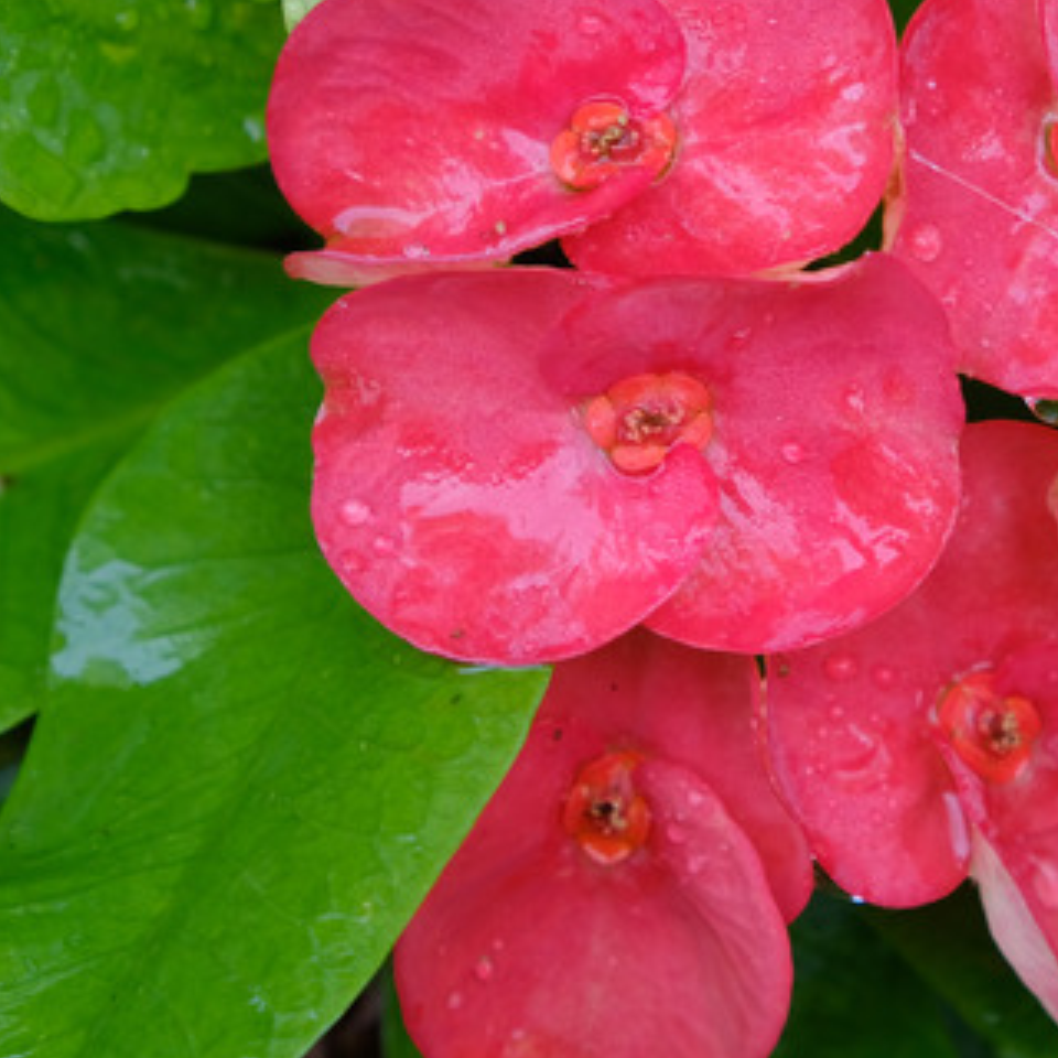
What's the z-distance of the pink petal pair located at 633,454 from the camera?
1. 177 millimeters
2. 55 millimeters
3. 99 millimeters
1
What's the z-distance of the spot at 51,368 from the camera?
1. 371 millimeters
2. 222 millimeters
2
What's the z-distance of the spot at 775,223 from the camera?
1. 181 millimeters
2. 347 millimeters
3. 94 millimeters
1
What's the z-distance of the spot at 114,748 from the camera?
1. 107 millimeters
2. 193 millimeters
3. 59 millimeters
2
What's the z-distance of the spot at 1043,332 from the camera?
1. 183 millimeters
2. 294 millimeters
1
Using depth, how far is the spot at 114,748 from the pink petal pair located at 633,454?
1. 28 millimeters
2. 66 millimeters
3. 43 millimeters
3
